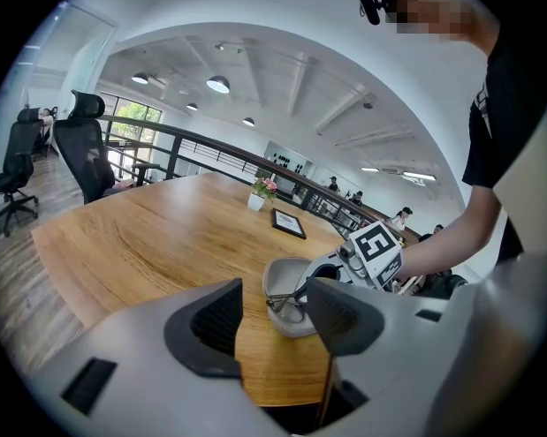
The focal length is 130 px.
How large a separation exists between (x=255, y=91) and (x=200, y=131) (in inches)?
133.28

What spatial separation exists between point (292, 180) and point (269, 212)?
53.1cm

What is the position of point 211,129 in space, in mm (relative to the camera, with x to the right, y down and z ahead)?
(-2967, -4266, 5307)

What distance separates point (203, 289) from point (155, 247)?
22.2 cm

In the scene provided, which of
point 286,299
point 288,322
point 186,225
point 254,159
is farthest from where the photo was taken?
point 254,159

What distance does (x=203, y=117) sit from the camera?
5.02 m

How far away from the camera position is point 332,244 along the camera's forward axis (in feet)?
2.10

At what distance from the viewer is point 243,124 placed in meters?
5.20

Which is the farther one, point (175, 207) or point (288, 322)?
point (175, 207)

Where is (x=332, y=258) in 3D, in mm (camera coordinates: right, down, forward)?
(115, 78, 243)

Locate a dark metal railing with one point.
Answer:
(193,154)

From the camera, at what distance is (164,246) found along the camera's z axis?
216 mm

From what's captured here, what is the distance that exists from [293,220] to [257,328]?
1.779 ft

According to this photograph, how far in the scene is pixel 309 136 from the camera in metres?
5.22

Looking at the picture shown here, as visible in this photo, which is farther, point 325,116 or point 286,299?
point 325,116

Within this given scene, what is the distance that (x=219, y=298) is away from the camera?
67 millimetres

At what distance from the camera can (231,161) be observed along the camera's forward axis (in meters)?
6.01

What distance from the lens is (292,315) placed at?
0.19 metres
